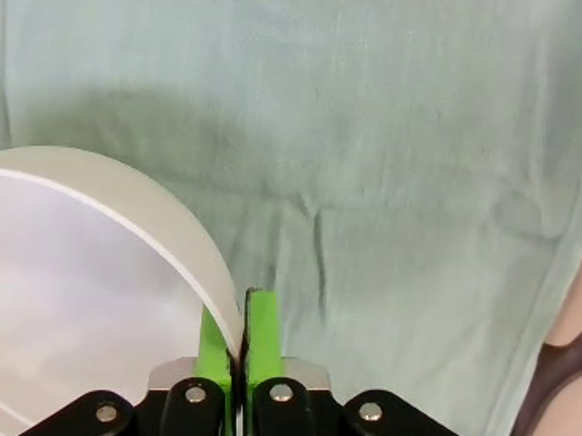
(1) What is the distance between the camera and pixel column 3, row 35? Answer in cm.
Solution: 16.2 cm
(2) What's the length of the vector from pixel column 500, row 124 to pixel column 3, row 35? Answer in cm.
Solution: 15.9 cm
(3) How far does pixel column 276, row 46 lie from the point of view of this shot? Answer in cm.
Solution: 16.0 cm
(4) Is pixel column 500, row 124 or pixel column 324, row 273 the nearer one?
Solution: Pixel column 500, row 124
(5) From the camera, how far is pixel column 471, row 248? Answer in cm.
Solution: 18.8 cm
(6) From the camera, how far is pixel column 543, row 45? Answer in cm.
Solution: 15.4 cm
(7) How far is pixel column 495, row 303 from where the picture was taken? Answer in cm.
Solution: 19.6 cm
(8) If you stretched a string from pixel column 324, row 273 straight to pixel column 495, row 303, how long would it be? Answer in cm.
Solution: 6.3 cm
